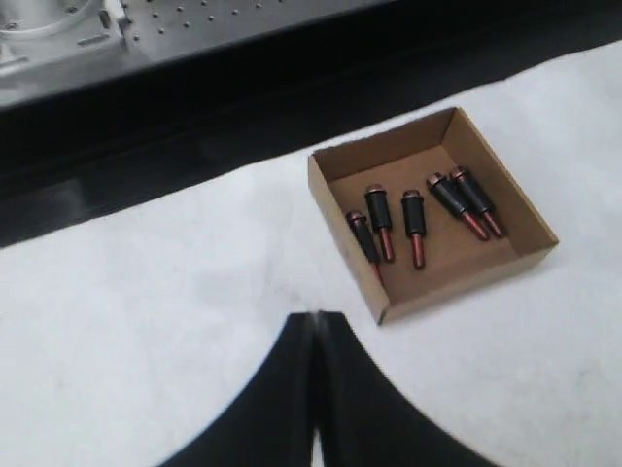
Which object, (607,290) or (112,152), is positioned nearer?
(607,290)

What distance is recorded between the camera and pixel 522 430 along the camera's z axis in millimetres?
355

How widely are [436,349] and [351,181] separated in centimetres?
16.9

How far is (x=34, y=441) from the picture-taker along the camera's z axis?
1.150ft

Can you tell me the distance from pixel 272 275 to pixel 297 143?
146 millimetres

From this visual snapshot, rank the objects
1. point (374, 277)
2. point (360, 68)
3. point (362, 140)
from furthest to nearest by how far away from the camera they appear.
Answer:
point (360, 68)
point (362, 140)
point (374, 277)

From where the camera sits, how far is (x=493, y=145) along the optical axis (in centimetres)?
47.7

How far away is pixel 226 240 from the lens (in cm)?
43.0

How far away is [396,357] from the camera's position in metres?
0.380

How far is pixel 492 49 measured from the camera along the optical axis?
0.547 metres

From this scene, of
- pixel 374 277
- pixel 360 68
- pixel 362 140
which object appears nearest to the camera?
pixel 374 277

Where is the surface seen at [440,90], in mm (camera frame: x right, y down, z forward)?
(139, -131, 518)

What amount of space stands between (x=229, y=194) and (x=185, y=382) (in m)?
0.171

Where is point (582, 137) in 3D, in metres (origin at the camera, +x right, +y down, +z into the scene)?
(0.268, -0.074, 0.480)

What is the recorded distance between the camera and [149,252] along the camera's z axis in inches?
16.74

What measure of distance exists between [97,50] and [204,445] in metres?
0.490

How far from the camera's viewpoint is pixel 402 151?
459 mm

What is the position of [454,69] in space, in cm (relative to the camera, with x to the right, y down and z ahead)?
(15.8, -15.8, 53.3)

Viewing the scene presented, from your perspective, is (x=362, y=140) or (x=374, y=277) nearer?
(x=374, y=277)

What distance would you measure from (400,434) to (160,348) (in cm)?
35.1

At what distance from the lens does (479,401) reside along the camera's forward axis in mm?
365

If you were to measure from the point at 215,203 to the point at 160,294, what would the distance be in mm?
96
